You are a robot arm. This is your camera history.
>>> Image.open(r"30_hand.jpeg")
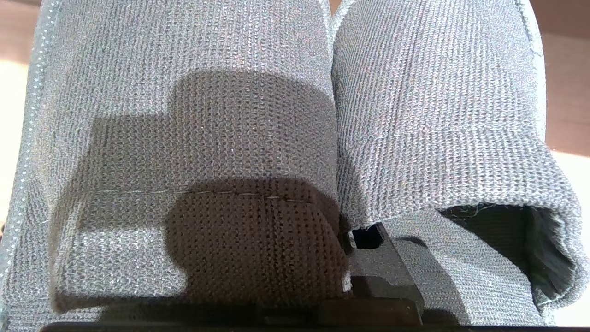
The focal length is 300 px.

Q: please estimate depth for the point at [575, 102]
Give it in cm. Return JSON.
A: {"result_cm": 64.3}
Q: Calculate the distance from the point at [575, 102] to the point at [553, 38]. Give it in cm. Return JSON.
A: {"result_cm": 14.9}
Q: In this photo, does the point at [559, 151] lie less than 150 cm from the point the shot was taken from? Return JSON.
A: {"result": true}
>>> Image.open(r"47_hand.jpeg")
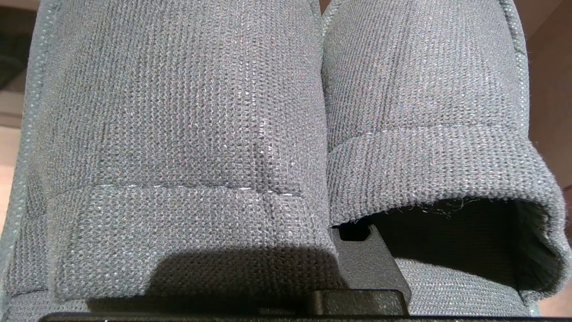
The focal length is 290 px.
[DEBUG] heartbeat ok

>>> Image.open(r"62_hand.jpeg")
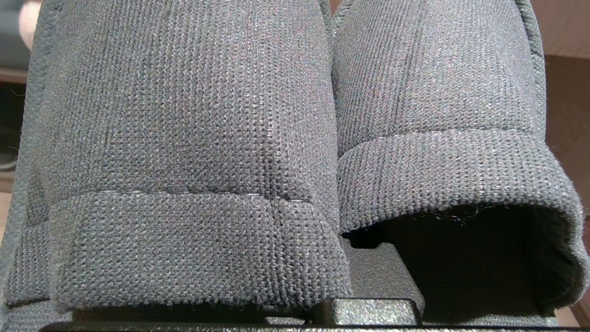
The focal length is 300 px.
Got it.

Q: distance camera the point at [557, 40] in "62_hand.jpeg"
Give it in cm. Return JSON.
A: {"result_cm": 49.8}
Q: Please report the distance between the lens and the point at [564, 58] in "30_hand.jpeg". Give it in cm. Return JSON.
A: {"result_cm": 64.7}
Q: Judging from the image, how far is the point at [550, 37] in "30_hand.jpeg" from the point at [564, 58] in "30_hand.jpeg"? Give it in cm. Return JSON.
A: {"result_cm": 5.4}
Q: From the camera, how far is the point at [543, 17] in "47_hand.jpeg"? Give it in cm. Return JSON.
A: {"result_cm": 90.1}
